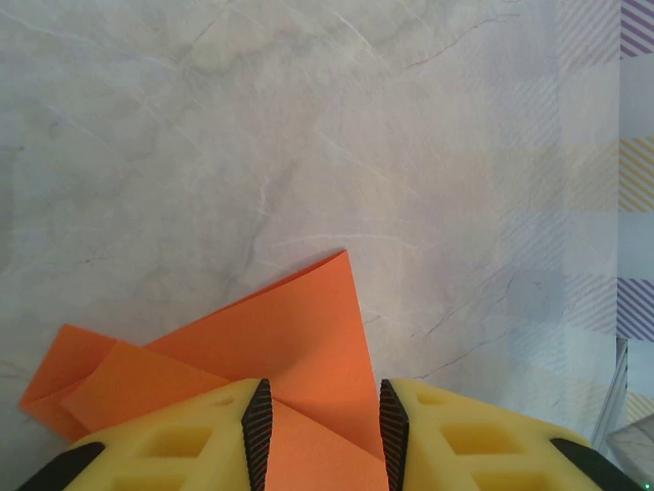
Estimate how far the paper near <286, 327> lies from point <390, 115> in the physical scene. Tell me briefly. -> Straight line: 7.6 cm.
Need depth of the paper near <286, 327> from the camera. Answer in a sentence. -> The paper near <286, 327> sits about 10.3 cm away.
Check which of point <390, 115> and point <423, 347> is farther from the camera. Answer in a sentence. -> I think point <423, 347>.
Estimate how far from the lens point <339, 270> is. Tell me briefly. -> Close to 11.6 cm.
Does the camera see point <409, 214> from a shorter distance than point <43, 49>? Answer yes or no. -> no
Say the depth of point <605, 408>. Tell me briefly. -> 45.2 cm or so.
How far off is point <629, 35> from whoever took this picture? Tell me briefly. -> 43.1 cm.
